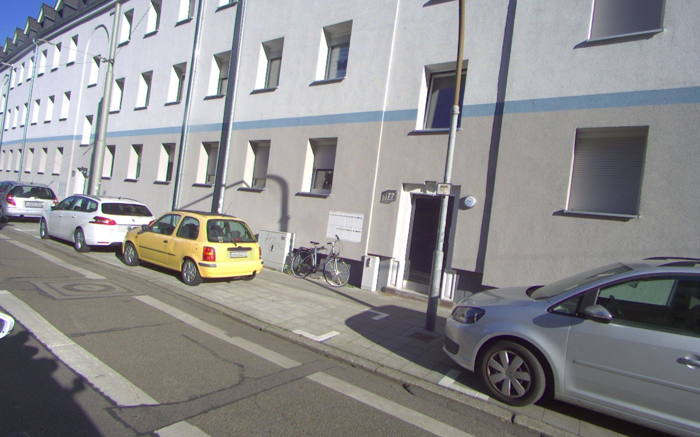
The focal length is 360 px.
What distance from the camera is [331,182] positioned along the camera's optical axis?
402 inches

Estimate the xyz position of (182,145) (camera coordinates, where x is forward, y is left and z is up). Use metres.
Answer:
(13.53, 6.37, 2.99)

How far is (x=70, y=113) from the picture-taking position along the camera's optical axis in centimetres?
2099

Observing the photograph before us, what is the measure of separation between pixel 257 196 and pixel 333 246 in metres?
3.45

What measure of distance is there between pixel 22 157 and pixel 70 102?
781 cm

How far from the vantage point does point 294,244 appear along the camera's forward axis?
393 inches

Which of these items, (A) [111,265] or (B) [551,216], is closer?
(B) [551,216]

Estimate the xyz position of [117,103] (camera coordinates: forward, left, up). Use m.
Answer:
(17.41, 11.32, 5.80)

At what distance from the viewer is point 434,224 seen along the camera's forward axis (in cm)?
977

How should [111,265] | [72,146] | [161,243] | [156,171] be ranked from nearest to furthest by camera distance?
[161,243] → [111,265] → [156,171] → [72,146]

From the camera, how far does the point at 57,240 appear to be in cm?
1119

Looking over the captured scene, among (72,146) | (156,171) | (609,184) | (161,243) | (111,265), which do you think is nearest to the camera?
(609,184)

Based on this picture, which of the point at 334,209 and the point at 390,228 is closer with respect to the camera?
the point at 390,228

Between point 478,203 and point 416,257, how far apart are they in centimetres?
300

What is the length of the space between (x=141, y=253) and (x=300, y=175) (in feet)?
14.3

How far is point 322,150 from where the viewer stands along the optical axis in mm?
10250

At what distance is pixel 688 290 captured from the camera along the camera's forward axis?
4044 millimetres

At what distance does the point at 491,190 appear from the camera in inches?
289

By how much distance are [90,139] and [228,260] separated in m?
16.7

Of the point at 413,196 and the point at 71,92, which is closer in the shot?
the point at 413,196

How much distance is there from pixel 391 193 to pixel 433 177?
108 centimetres

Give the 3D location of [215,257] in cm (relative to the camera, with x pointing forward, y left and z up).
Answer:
(682, 258, -54)

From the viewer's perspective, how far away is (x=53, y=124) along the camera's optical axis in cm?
2146
